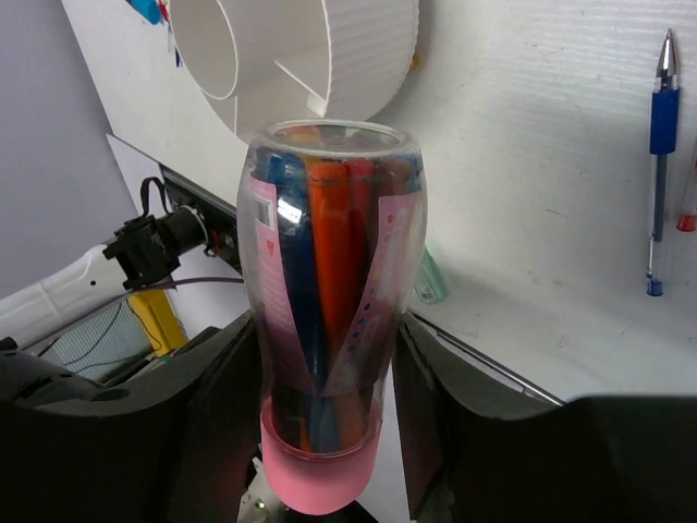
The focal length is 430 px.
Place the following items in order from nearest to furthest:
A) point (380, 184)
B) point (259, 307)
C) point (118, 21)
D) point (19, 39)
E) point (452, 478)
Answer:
point (452, 478)
point (380, 184)
point (259, 307)
point (118, 21)
point (19, 39)

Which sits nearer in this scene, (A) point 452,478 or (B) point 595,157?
(A) point 452,478

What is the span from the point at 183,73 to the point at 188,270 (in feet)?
1.471

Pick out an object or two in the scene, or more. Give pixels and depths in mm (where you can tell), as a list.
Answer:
- pink cap (318, 478): 136 mm
- clear bottle-shaped case (331, 251)

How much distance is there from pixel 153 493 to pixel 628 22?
0.836ft

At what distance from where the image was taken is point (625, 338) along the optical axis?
0.276m

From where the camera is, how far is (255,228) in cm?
10.5

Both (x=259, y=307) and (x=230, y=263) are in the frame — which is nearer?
(x=259, y=307)

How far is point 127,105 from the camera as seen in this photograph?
65.2 centimetres

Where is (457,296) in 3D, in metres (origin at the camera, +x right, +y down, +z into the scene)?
(0.093, 0.025, 0.365)

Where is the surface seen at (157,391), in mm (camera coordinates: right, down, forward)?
(-34, 22, 75)

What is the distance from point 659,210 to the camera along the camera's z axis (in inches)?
8.78

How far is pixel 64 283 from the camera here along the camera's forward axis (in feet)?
1.682

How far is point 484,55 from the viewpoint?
248mm

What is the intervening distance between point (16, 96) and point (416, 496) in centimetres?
84.6

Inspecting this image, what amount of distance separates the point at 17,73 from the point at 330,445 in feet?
2.656

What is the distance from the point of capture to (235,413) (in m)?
0.101

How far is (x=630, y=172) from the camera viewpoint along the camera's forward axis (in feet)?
0.743
